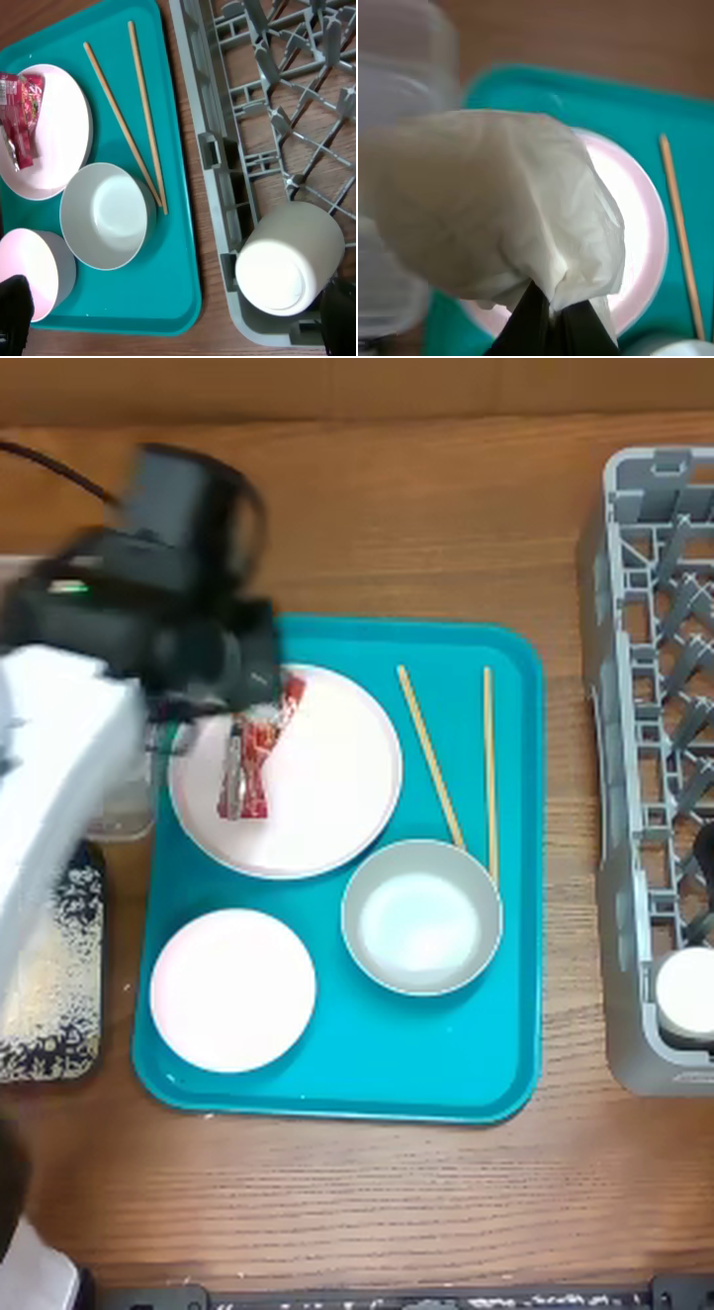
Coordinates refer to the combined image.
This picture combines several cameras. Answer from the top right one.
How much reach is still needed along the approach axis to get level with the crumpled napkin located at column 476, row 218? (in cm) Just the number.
1.2
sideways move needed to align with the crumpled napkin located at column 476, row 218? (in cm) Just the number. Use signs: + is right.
-2.4
